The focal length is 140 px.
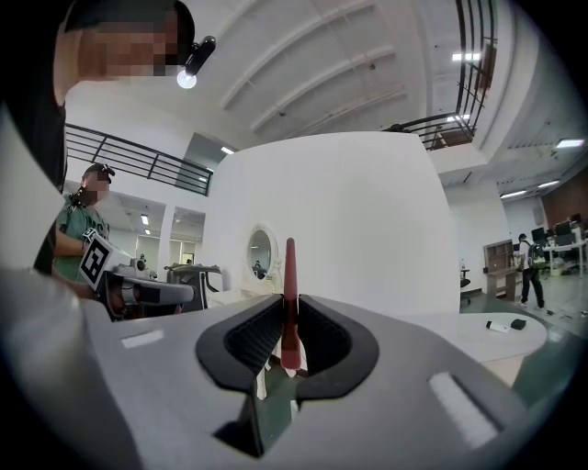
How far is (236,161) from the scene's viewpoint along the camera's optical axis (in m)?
2.414

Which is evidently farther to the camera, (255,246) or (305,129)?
(305,129)

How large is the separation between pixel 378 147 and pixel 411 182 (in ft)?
1.266

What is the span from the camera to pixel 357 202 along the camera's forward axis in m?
0.959

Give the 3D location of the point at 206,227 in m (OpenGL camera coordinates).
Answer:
(-2.014, 0.110, -2.861)

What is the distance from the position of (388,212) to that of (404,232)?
6.75 inches

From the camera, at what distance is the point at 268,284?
4.116ft

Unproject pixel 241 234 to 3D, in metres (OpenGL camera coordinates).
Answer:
(-0.731, -0.035, -1.837)

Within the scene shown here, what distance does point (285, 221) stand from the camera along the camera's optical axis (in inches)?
54.06

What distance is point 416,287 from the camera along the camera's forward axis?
0.643m

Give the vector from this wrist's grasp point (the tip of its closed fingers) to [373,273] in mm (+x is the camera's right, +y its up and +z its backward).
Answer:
(532, -220, -719)

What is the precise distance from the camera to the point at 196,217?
3343 millimetres

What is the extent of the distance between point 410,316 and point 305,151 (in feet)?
5.493

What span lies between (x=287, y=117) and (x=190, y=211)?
4.343 m

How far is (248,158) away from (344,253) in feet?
7.005

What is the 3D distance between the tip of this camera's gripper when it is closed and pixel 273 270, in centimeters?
125.5

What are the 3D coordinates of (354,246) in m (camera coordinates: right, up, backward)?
(0.425, -0.103, -0.934)

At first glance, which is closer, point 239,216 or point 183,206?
point 239,216

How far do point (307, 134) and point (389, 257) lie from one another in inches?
209.80

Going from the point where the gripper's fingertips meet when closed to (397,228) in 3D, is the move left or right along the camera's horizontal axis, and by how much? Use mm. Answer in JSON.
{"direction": "right", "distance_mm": 671}

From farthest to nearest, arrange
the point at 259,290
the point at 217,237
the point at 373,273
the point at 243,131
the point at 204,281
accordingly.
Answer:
the point at 243,131 > the point at 217,237 > the point at 204,281 > the point at 259,290 > the point at 373,273

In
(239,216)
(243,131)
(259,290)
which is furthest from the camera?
(243,131)

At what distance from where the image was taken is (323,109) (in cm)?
369.9

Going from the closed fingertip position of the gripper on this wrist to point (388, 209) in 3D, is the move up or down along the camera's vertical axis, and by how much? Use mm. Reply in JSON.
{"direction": "up", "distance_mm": 203}

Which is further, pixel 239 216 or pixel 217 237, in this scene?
pixel 217 237

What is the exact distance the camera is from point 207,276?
1.567 metres

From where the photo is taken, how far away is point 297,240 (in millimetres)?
1249
